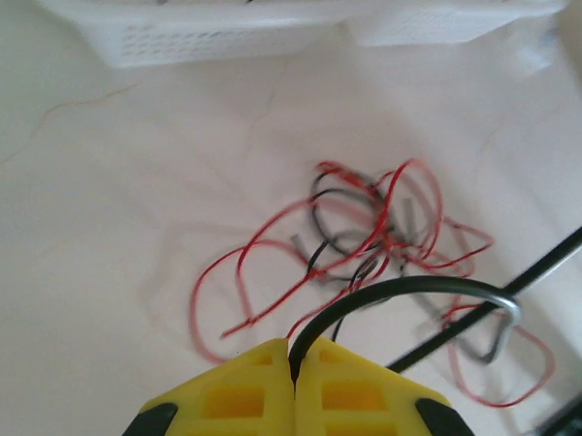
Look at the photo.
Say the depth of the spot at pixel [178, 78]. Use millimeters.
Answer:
334 millimeters
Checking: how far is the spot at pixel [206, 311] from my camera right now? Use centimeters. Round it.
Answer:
29 centimeters
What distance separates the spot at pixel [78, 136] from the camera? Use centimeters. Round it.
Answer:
29 centimeters
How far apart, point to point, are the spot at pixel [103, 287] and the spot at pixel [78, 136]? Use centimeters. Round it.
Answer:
12 centimeters
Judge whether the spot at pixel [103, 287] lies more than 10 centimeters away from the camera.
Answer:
yes
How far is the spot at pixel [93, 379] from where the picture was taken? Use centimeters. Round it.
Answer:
25 centimeters
